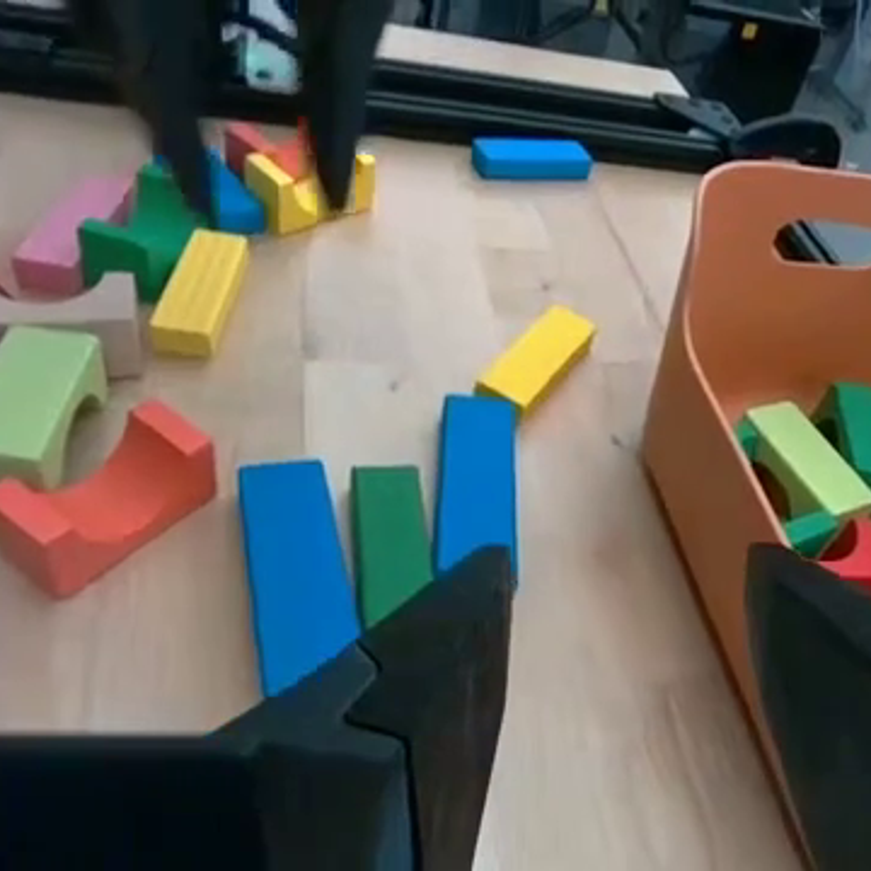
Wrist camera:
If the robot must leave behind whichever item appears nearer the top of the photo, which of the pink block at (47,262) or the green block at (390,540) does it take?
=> the green block
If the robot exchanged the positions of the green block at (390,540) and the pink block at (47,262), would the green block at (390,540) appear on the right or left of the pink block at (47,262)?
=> left
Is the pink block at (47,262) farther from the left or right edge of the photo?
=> right
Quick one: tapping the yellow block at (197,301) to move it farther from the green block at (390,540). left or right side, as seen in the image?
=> right
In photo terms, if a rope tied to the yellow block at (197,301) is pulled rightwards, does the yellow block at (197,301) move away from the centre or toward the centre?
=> toward the centre
